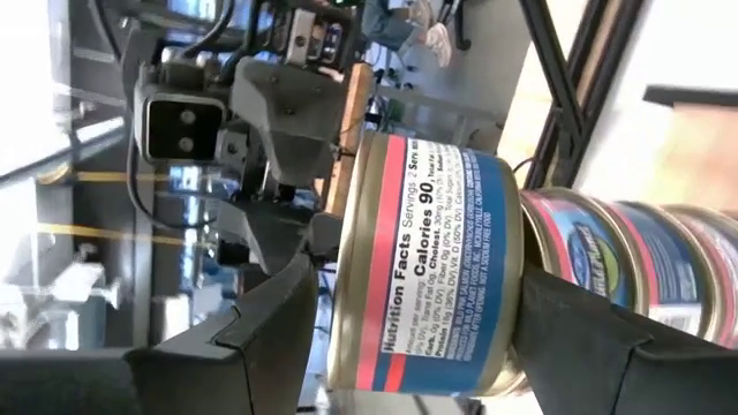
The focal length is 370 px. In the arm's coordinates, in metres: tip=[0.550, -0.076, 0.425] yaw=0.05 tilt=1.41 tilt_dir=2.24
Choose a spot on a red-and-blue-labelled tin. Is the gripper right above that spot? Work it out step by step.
Red-and-blue-labelled tin: pixel (582, 253)
Going straight down, the gripper lands at: (667, 305)
Error right in the picture ≈ 0.011 m (measured parallel to the ground, though from here the point appears left of the landing spot)
Error up in the picture ≈ 0.010 m
Picture right, in the arm's axes = (cos(yaw), sin(yaw)) = (cos(0.05), sin(0.05)) = (0.999, 0.050)
Picture up, in the arm's axes = (-sin(yaw), cos(yaw)) = (-0.050, 0.999)
Move = error right * picture right + error up * picture up = 0.011 * (0.999, 0.050) + 0.010 * (-0.050, 0.999) = (0.010, 0.011) m
New position = tip + move = (0.550, -0.076) + (0.010, 0.011) = (0.560, -0.065) m
Length of the move = sqrt(0.010^2 + 0.011^2) = 0.015 m
Lined up (within 0.02 m)? 0.015 < 0.02, so yes
